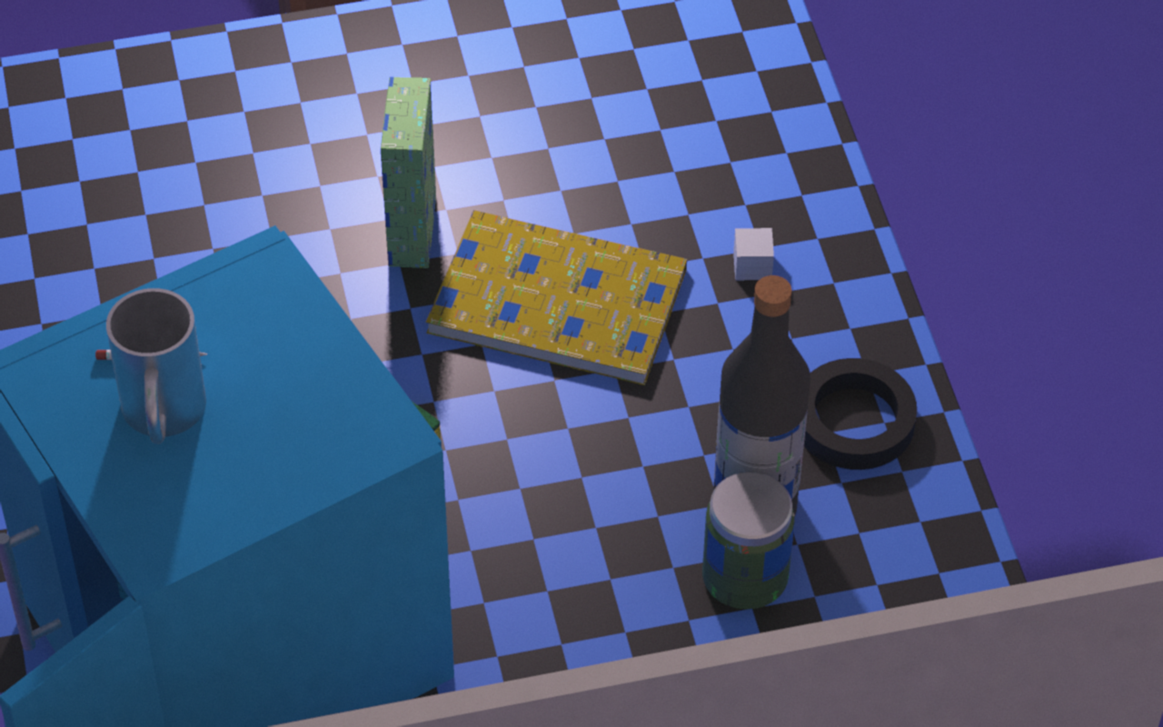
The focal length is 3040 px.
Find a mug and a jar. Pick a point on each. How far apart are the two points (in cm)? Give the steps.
Mug: pixel (156, 363), depth ≈ 229.0 cm
Jar: pixel (748, 541), depth ≈ 257.3 cm
Offset across the image ≈ 48.5 cm
Depth offset = 257.3 - 229.0 = 28.3 cm
Straight-line distance = √(offset across the image² + depth offset²) = √(48.5² + 28.3²) = 56.2 cm
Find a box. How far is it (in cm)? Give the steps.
Pixel: (408, 172)
Edges: (403, 77), (412, 266)
Span in the image = √((412 - 403)² + (266 - 77)²) = 189 px
Actual span ≈ 18.6 cm
Depth = focal length × actual span / span in the image = 3040 × 18.6 / 189 = 299.2 cm
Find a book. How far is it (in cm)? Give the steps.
Pixel: (557, 297)
Edges: (448, 270), (667, 322)
Span in the image = √((667 - 448)² + (322 - 270)²) = 225 px
Actual span ≈ 21.4 cm
Depth = focal length × actual span / span in the image = 3040 × 21.4 / 225 = 289.1 cm
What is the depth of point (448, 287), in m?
2.858
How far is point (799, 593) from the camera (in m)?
2.666
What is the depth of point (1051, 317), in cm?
397.4
